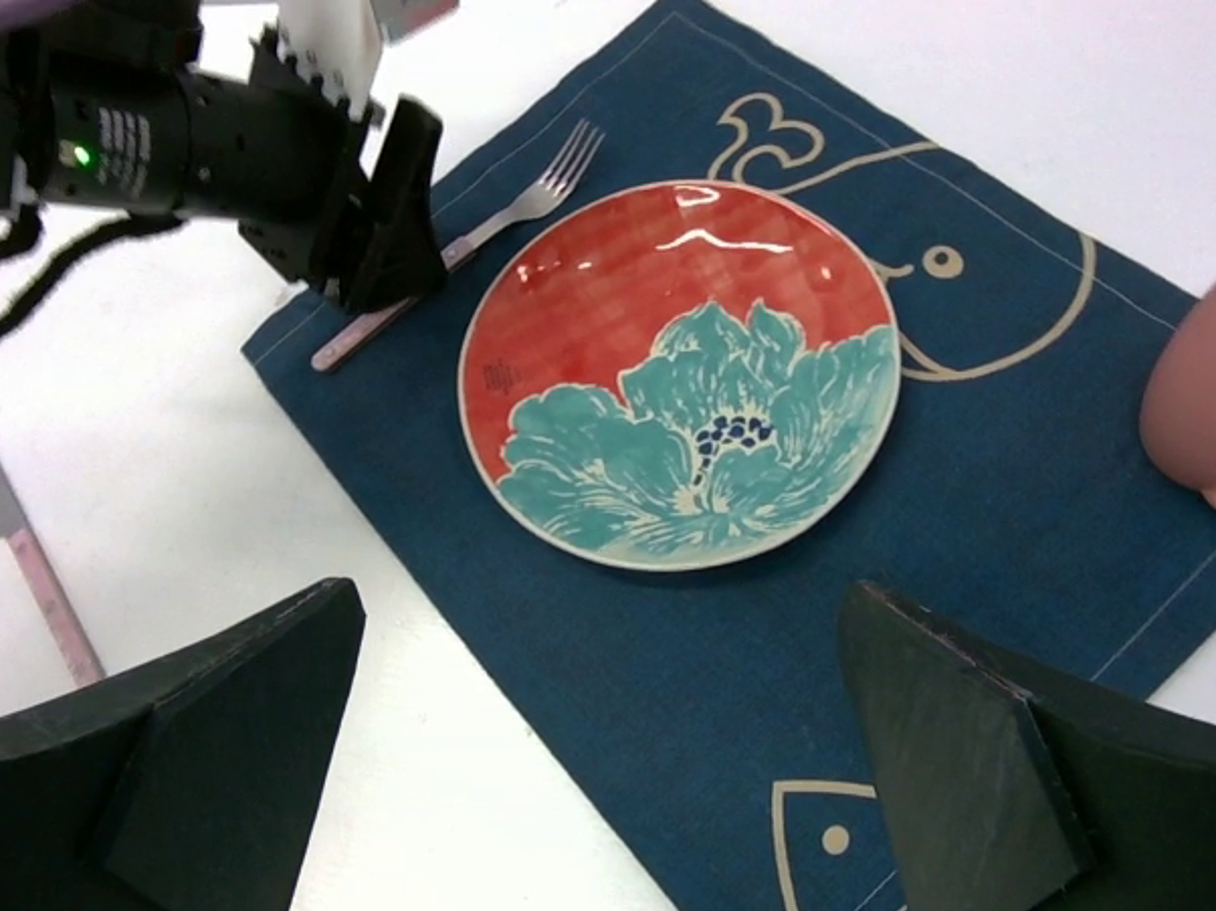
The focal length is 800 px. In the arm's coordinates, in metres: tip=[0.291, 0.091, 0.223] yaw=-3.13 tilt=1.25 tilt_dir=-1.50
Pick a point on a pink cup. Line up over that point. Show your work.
Pink cup: at (1194, 402)
Spot straight below the gripper: (695, 715)
Error right in the picture ≈ 0.201 m
Error up in the picture ≈ 0.104 m
Picture right, in the arm's axes = (cos(yaw), sin(yaw)) = (cos(-3.13), sin(-3.13)) = (-1.000, -0.012)
Picture up, in the arm's axes = (-sin(yaw), cos(yaw)) = (0.012, -1.000)
Move = error right × picture right + error up × picture up = 0.201 × (-1.000, -0.012) + 0.104 × (0.012, -1.000) = (-0.200, -0.106) m
Target = tip + move = (0.291, 0.091) + (-0.200, -0.106) = (0.091, -0.015) m
Length of the move = √((-0.200)² + (-0.106)²) = 0.226 m
Lined up already (within 0.02 m)? 0.226 ≥ 0.02, so no
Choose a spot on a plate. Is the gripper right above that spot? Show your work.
Plate: at (677, 384)
Spot straight below the gripper: (695, 715)
Error right in the picture ≈ 0.000 m
Error up in the picture ≈ 0.160 m
Picture right, in the arm's axes = (cos(yaw), sin(yaw)) = (cos(-3.13), sin(-3.13)) = (-1.000, -0.012)
Picture up, in the arm's axes = (-sin(yaw), cos(yaw)) = (0.012, -1.000)
Move = error right × picture right + error up × picture up = 0.000 × (-1.000, -0.012) + 0.160 × (0.012, -1.000) = (0.002, -0.160) m
Target = tip + move = (0.291, 0.091) + (0.002, -0.160) = (0.293, -0.069) m
Length of the move = √(0.002² + (-0.160)²) = 0.160 m
Lined up (within 0.02 m)? 0.160 ≥ 0.02, so no
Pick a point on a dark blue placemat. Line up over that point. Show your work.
Dark blue placemat: at (1010, 505)
Spot straight below the gripper: (695, 715)
Error right in the picture ≈ 0.145 m
Error up in the picture ≈ 0.086 m
Picture right, in the arm's axes = (cos(yaw), sin(yaw)) = (cos(-3.13), sin(-3.13)) = (-1.000, -0.012)
Picture up, in the arm's axes = (-sin(yaw), cos(yaw)) = (0.012, -1.000)
Move = error right × picture right + error up × picture up = 0.145 × (-1.000, -0.012) + 0.086 × (0.012, -1.000) = (-0.144, -0.088) m
Target = tip + move = (0.291, 0.091) + (-0.144, -0.088) = (0.147, 0.003) m
Length of the move = √((-0.144)² + (-0.088)²) = 0.169 m
Lined up already (within 0.02 m)? 0.169 ≥ 0.02, so no
